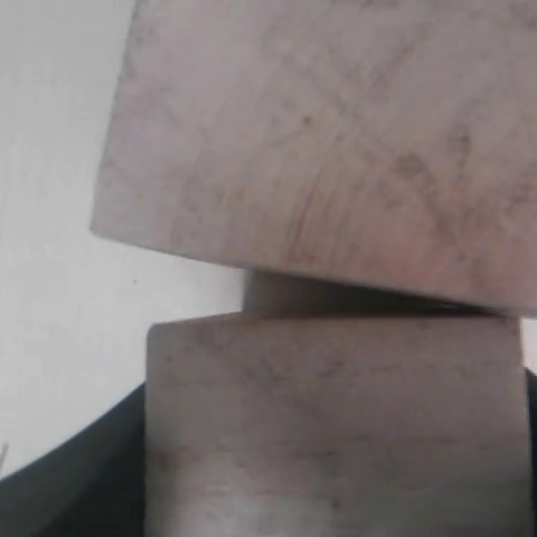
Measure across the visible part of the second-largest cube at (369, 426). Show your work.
True size ~ 5.6 cm
Endpoints: (147, 426), (528, 426)
Apparent size = 528 - 147 = 381 px
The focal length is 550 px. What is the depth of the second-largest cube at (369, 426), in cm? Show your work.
Depth = focal length * true size / apparent size = 550 * 5.6 / 381 = 8.1 cm
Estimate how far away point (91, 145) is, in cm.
14.9
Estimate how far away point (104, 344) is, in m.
0.145
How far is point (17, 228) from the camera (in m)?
0.148
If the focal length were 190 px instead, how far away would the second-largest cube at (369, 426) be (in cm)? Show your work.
Depth = focal length * true size / apparent size = 190 * 5.6 / 381 = 2.8 cm
